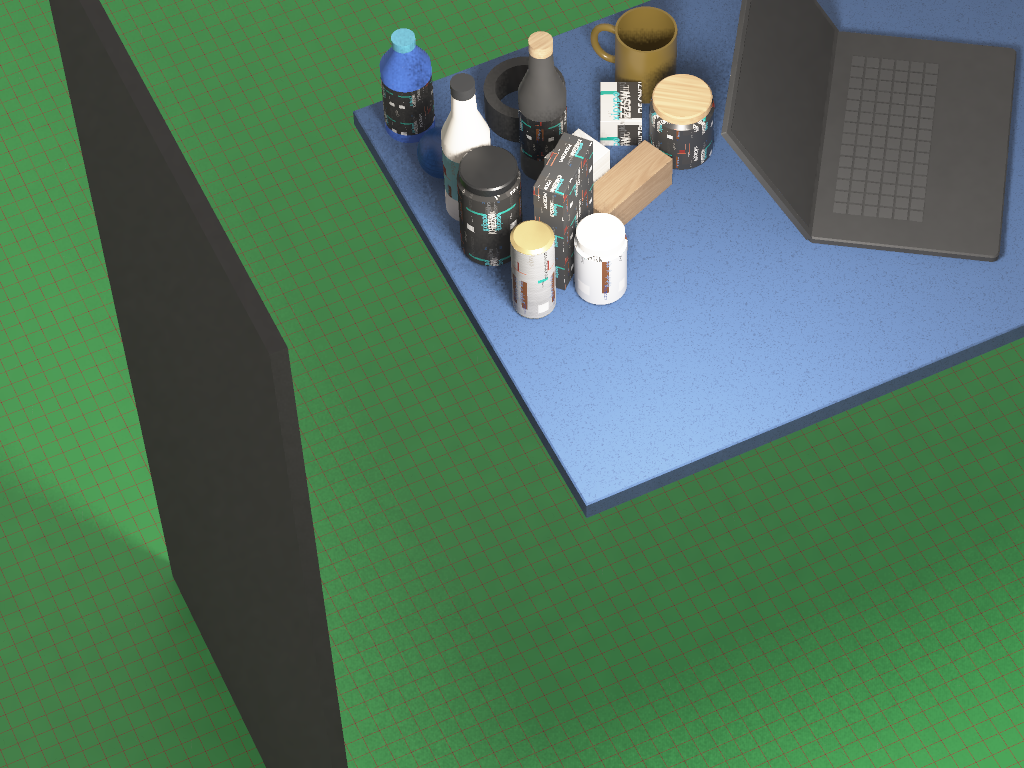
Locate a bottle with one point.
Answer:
[540,106]

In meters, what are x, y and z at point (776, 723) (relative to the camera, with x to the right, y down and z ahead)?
(0.380, 0.488, 4.496)

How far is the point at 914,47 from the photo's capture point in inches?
159.65

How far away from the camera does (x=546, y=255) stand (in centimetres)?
373.2

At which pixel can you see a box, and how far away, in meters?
(621, 113), 3.955 meters

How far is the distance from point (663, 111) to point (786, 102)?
155 millimetres

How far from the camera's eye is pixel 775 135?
3850mm

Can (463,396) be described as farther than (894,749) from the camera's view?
Yes

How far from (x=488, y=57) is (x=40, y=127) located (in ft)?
2.482

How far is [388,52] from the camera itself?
3910mm

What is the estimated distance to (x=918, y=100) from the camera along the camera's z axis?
4001mm

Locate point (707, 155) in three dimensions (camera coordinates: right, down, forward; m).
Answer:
(0.247, -0.289, 3.955)

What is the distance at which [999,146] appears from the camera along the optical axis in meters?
3.954

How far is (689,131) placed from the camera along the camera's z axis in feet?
12.776

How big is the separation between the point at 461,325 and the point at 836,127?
1.098 metres

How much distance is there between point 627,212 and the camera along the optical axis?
389.6cm

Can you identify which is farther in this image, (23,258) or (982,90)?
(23,258)

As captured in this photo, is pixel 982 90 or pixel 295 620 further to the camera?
pixel 982 90

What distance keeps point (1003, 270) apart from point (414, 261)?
1386 millimetres
